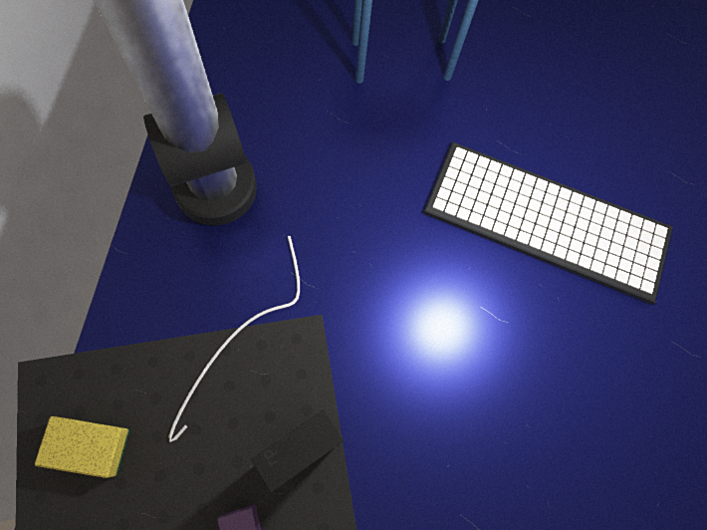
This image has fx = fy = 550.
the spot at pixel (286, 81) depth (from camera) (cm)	89.6
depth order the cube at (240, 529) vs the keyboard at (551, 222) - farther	keyboard
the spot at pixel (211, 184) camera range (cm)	74.0
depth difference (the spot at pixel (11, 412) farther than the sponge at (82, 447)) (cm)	50.4
